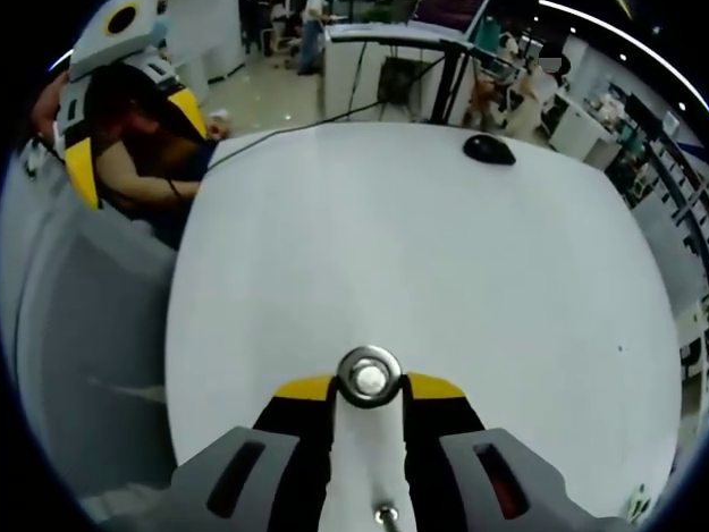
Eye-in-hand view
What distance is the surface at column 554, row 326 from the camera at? 8.0 in
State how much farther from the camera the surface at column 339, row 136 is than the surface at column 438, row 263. 4.2 in
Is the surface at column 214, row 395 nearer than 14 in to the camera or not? Yep
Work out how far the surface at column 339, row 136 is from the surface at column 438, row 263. 10.1 in
